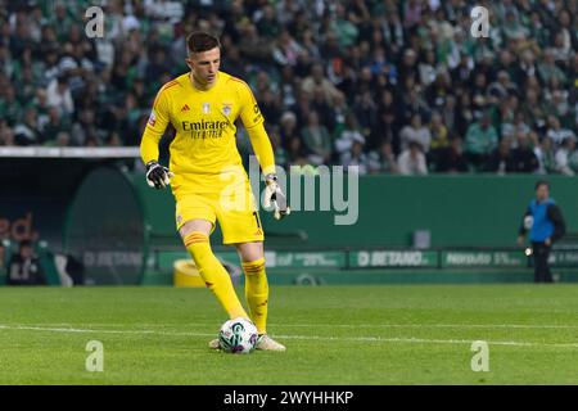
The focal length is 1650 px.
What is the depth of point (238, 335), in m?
12.078
